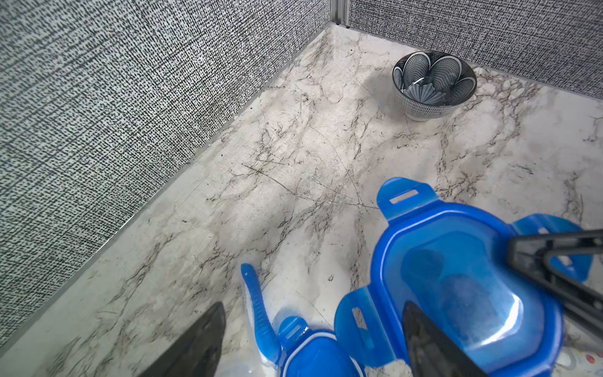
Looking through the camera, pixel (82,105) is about 24.5 cm away.
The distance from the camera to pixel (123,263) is 28.0 cm.
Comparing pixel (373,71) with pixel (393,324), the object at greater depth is pixel (373,71).
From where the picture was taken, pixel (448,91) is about 33.2 cm away.
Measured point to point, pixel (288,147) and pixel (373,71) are 22.4 cm apart.
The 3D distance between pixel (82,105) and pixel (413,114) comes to 42.4 cm.
